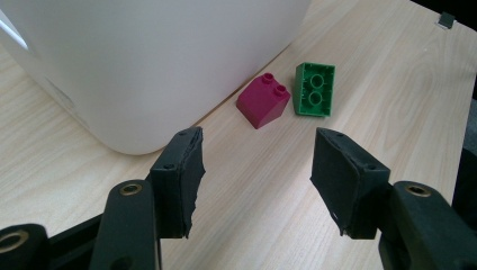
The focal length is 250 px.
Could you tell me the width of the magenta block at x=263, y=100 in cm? About 4.2 centimetres.
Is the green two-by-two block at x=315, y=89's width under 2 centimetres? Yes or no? no
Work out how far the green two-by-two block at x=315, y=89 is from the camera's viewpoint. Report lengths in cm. Close to 23.3 centimetres.
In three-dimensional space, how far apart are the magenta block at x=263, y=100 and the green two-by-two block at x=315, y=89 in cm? The distance is about 5.9 centimetres.
